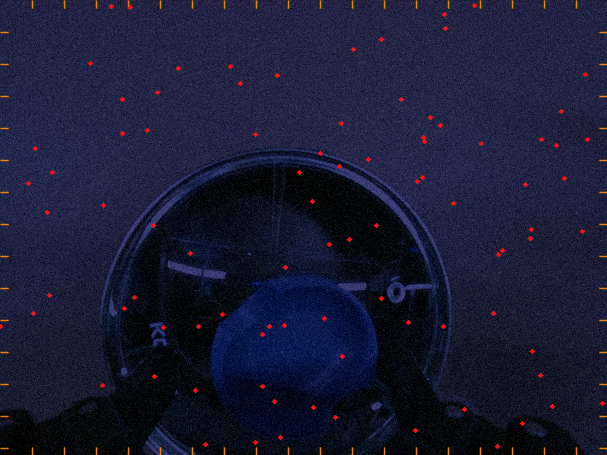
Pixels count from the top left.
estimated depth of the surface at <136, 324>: 17.9 cm
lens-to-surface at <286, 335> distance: 13.3 cm
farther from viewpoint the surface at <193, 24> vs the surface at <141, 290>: The surface at <193, 24>
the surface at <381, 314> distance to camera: 21.2 cm
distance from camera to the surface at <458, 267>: 28.9 cm
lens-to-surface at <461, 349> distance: 28.8 cm
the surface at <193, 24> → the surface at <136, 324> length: 20.8 cm
